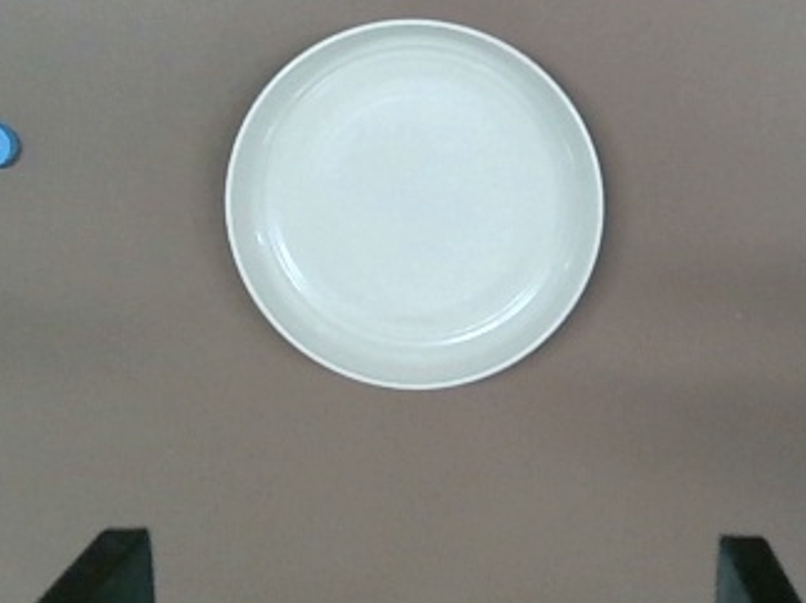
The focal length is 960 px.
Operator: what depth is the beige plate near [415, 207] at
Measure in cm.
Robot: 52.7 cm.
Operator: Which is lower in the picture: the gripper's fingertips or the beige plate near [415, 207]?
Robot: The gripper's fingertips.
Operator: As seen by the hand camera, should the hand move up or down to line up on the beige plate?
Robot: Up.
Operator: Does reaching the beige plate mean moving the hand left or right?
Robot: Left.
